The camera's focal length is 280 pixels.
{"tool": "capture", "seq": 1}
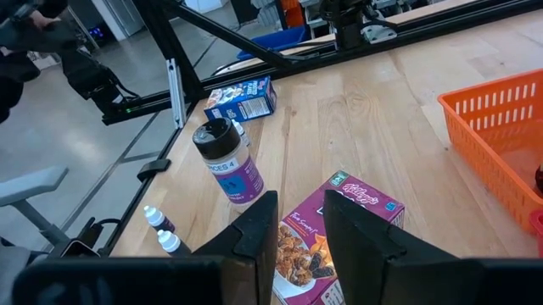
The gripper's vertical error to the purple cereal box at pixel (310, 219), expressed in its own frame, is 8cm down.
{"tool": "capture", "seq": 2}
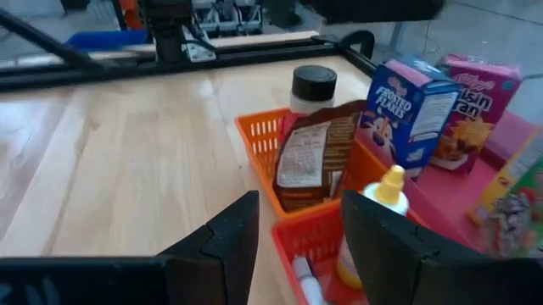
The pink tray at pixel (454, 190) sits 28cm from the gripper's fingertips.
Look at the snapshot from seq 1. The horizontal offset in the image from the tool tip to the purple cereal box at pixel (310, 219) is 2cm right.
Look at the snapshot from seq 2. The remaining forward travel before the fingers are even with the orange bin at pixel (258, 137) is 22cm.
